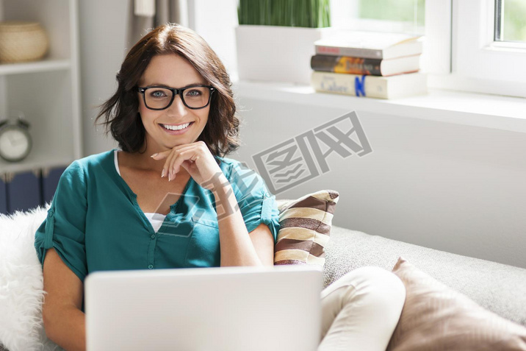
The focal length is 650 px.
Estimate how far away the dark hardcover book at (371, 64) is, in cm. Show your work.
Endpoints: (310, 65), (420, 66)
True span ≈ 35.2 cm
Span in pixels = √((420 - 310)² + (66 - 65)²) = 110 px
Depth = focal length × true span / span in pixels = 650 × 35.2 / 110 = 208.0 cm
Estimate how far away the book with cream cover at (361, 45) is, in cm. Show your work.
Endpoints: (314, 43), (422, 48)
True span ≈ 34.8 cm
Span in pixels = √((422 - 314)² + (48 - 43)²) = 108 px
Depth = focal length × true span / span in pixels = 650 × 34.8 / 108 = 209.4 cm
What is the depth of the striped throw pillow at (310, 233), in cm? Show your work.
Endpoints: (320, 190), (319, 267)
True span ≈ 20.2 cm
Span in pixels = √((320 - 319)² + (267 - 190)²) = 77 px
Depth = focal length × true span / span in pixels = 650 × 20.2 / 77 = 170.5 cm
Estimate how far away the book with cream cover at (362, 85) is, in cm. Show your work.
Endpoints: (312, 85), (427, 86)
True span ≈ 37.0 cm
Span in pixels = √((427 - 312)² + (86 - 85)²) = 115 px
Depth = focal length × true span / span in pixels = 650 × 37.0 / 115 = 209.1 cm
